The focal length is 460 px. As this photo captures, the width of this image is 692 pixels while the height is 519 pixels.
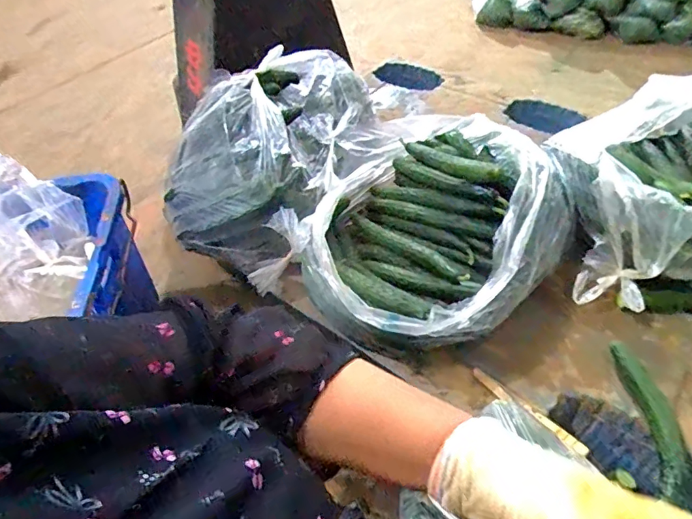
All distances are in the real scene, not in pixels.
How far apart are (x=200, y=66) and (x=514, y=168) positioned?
73.2 centimetres

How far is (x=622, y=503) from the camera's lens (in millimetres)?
242

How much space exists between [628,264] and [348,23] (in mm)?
1775

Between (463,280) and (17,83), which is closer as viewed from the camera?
(463,280)

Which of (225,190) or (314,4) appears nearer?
(225,190)

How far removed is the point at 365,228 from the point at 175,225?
382 mm

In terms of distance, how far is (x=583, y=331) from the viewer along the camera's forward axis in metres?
0.831

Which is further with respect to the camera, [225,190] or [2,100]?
[2,100]

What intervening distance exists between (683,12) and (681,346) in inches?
70.14

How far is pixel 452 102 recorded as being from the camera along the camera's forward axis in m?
1.357

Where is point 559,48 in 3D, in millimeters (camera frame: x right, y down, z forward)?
(1001, -993, 2177)

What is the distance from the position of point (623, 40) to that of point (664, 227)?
175.0 centimetres

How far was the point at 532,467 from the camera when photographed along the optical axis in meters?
0.259

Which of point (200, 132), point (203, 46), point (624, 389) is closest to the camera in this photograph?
point (624, 389)

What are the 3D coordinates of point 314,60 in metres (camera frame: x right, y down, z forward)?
(-0.065, -0.419, 0.974)

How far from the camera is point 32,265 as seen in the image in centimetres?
79.5

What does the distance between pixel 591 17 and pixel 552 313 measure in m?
1.817

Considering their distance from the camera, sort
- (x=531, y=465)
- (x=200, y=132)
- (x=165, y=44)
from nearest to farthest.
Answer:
(x=531, y=465)
(x=200, y=132)
(x=165, y=44)

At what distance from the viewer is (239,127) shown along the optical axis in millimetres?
822

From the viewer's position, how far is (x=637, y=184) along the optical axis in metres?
0.766

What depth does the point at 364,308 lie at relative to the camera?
0.706 m

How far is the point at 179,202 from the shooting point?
2.934 ft

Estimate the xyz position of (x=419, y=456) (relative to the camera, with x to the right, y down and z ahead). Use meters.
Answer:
(0.048, 0.129, 0.304)
